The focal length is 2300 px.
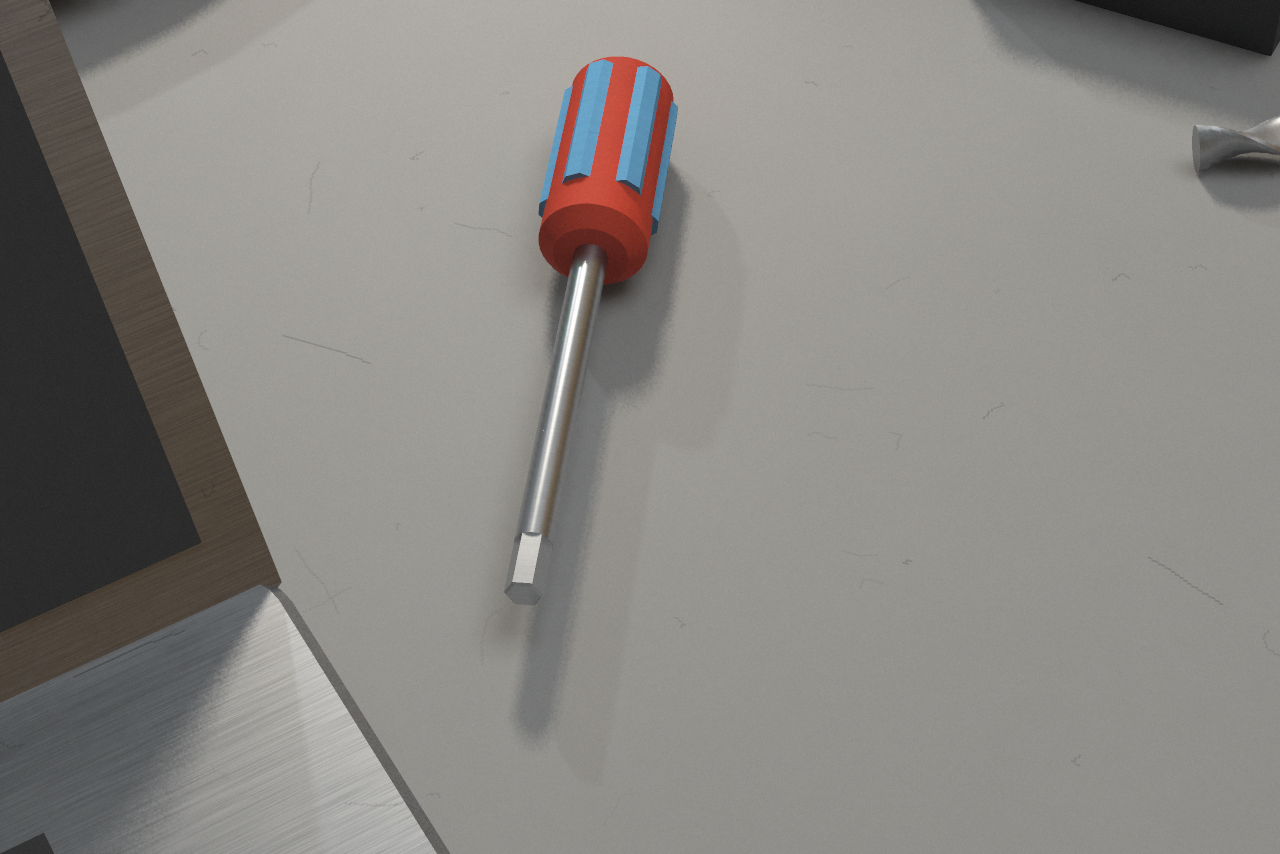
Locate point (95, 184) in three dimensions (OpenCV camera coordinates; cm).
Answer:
(-7.8, -3.5, 33.1)

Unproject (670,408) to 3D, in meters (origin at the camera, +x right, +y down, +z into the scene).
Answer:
(0.005, -0.003, 0.387)

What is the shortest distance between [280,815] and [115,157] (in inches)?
6.47

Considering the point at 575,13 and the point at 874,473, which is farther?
the point at 575,13

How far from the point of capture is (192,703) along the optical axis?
33.4cm

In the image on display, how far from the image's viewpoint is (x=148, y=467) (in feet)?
1.11

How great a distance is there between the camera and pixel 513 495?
14.77 inches

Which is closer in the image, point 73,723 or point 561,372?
point 73,723

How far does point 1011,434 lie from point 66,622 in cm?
15.4

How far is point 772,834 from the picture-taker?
12.98 inches

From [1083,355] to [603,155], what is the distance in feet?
0.29

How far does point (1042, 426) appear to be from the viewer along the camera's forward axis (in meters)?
0.38

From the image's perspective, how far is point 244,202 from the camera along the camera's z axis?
42.7 cm

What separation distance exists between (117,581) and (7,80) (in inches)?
2.93

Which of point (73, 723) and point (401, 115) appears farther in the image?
point (401, 115)

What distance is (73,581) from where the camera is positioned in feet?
1.10

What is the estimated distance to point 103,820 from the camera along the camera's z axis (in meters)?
0.32
